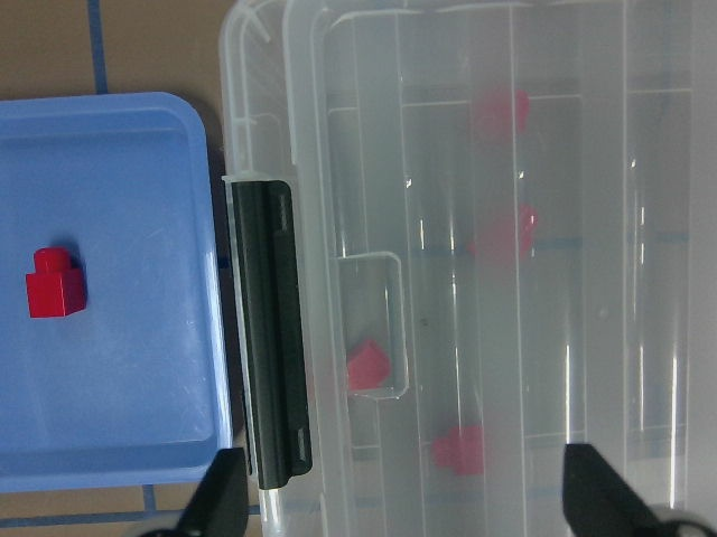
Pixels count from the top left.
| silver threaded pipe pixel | Can't see any silver threaded pipe. |
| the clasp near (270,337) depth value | 0.261 m. |
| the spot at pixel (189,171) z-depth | 0.416 m. |
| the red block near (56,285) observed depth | 0.409 m. |
